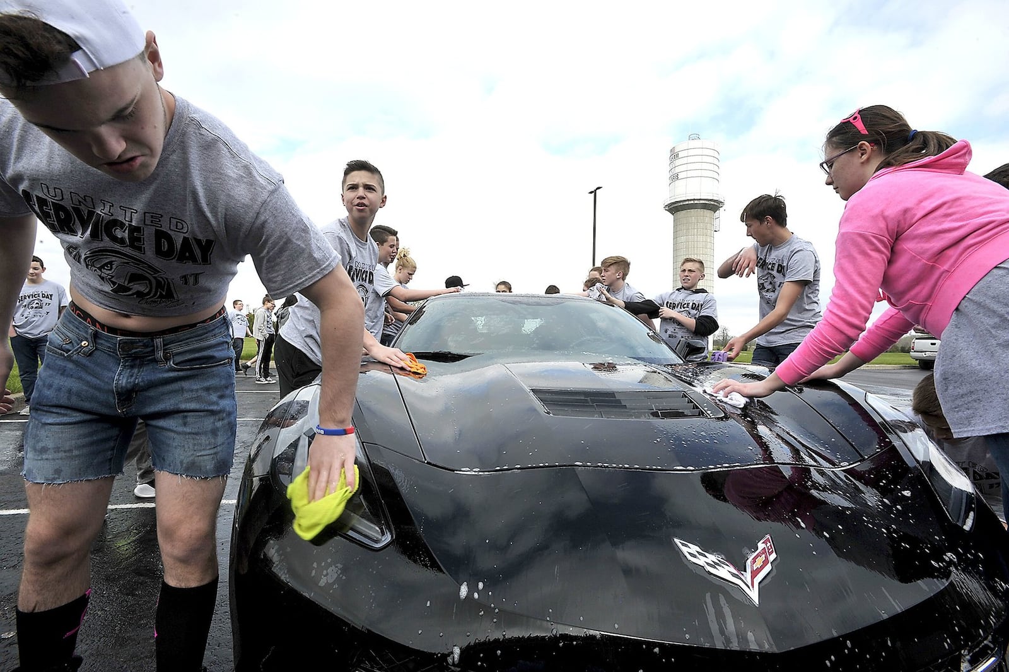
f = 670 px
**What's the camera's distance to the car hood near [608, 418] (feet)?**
I'd say 5.5 feet.

